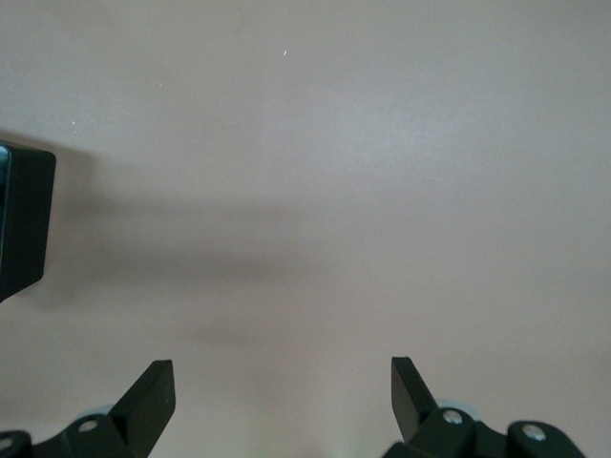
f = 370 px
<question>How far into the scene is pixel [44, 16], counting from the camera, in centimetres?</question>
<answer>56.4 centimetres</answer>
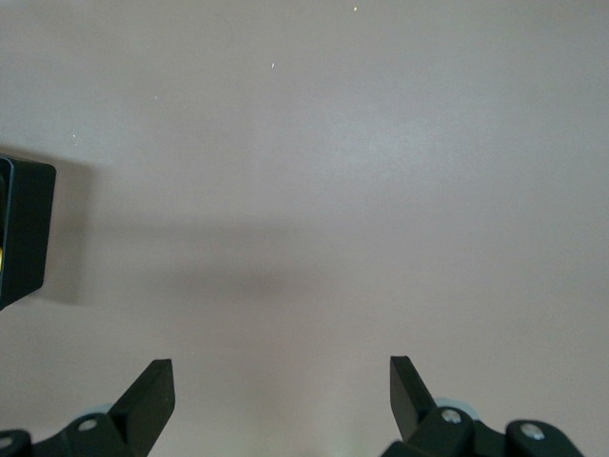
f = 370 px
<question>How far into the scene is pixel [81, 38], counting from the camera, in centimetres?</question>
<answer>59.6 centimetres</answer>
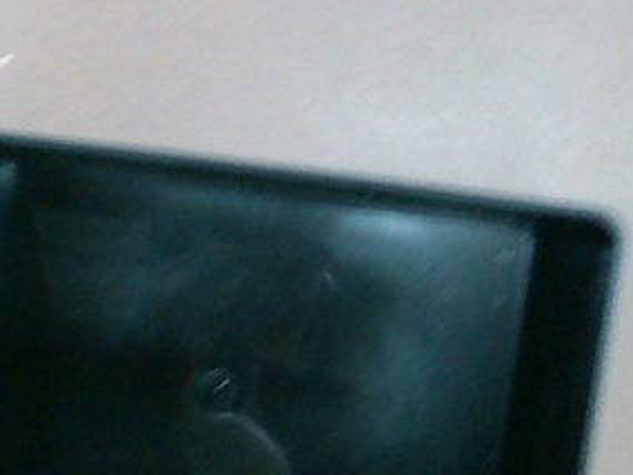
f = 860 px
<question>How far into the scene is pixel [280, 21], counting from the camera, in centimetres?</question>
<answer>45.2 centimetres</answer>
